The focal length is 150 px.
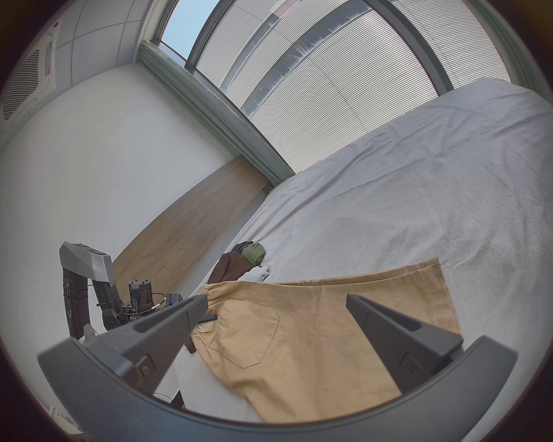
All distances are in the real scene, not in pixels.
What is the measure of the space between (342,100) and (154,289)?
5.545 ft

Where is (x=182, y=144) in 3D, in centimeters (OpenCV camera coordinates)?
(-81.0, -66.1, 107.9)

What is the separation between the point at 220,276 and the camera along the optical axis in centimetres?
54.8

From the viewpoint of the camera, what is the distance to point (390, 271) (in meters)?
0.172

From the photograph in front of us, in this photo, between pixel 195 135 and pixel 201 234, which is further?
pixel 195 135

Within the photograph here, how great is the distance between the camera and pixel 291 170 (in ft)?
4.284

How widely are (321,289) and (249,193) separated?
1144 mm

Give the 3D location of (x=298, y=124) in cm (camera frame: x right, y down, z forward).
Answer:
(17.2, -77.0, 106.7)

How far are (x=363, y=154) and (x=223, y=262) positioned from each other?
30.46 inches

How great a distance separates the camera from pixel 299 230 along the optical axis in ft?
1.628

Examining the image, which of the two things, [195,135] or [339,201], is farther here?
[195,135]

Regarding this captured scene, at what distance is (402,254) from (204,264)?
3.319 ft

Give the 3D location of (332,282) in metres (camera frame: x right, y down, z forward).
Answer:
(0.094, 0.104, 0.234)

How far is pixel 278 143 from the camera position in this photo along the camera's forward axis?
1250 mm

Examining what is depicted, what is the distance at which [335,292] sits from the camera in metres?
0.216

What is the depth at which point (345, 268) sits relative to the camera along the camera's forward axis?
26.0cm

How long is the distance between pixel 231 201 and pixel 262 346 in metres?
1.069

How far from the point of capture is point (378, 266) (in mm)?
213

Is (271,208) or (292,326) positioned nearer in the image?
(292,326)

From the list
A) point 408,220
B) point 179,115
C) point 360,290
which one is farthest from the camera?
point 179,115

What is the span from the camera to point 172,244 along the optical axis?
814mm

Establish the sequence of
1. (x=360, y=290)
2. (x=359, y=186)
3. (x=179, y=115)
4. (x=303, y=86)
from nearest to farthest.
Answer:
1. (x=360, y=290)
2. (x=359, y=186)
3. (x=303, y=86)
4. (x=179, y=115)

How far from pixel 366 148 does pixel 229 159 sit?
118.2 cm
